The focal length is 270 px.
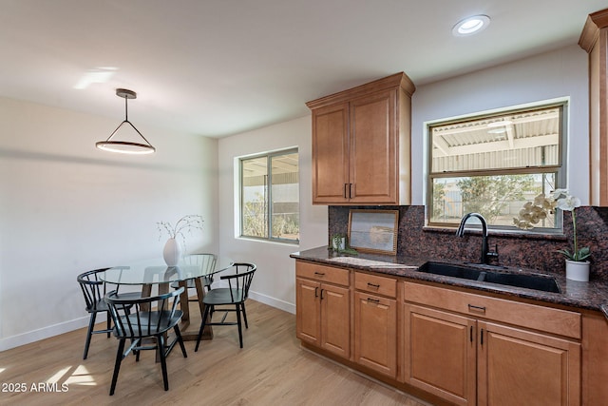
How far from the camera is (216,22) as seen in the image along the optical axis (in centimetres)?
158

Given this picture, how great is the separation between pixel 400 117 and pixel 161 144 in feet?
10.6

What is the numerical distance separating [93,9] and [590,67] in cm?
306

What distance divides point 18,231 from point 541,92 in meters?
4.82

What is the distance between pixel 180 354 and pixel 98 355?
0.77m

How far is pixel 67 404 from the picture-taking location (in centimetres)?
193

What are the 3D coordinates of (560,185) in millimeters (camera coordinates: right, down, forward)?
(1882, -126, 1979)

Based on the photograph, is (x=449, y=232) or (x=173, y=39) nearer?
(x=173, y=39)

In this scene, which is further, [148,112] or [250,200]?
[250,200]

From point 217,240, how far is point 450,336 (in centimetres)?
364

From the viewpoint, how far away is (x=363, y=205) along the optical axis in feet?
8.86

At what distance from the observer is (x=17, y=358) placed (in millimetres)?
2496

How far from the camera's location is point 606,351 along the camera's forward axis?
132cm

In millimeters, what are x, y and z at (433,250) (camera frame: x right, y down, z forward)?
(1154, 423, 2395)

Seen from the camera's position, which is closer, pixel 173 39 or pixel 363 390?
pixel 173 39

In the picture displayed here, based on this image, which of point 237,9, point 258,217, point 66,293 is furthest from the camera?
point 258,217

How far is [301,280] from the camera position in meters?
2.56

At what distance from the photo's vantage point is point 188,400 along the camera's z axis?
1968 mm

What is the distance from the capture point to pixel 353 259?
242 centimetres

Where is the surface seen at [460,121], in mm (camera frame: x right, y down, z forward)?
(1372, -717, 2363)

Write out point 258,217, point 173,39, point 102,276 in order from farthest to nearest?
point 258,217
point 102,276
point 173,39

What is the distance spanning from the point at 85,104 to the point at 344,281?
3.21m

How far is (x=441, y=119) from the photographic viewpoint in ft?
7.79
